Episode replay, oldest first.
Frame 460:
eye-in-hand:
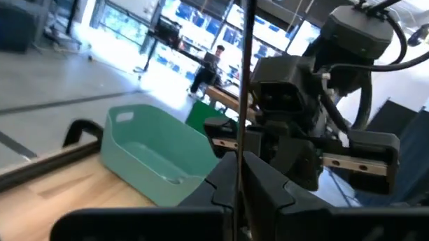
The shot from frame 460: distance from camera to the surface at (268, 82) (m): 0.20
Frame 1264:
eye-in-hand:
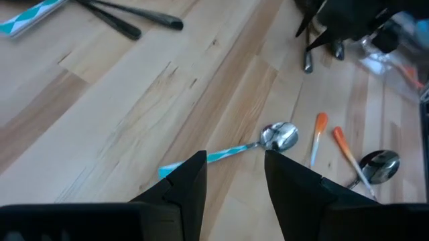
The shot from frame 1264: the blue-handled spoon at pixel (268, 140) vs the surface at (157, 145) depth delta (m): 0.05
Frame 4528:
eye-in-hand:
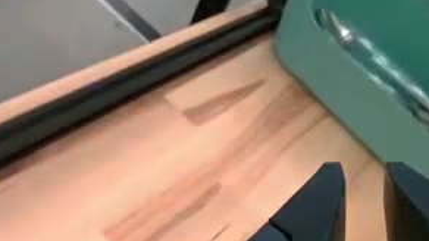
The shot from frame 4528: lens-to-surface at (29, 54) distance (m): 1.49
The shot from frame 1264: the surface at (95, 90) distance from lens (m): 0.22
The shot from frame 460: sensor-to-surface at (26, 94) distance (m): 2.11
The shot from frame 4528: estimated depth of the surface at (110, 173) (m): 0.36
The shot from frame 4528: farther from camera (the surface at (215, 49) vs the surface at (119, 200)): surface at (215, 49)
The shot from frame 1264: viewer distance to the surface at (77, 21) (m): 0.24
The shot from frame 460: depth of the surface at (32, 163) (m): 0.40
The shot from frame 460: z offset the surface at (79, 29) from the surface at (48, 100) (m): 2.12
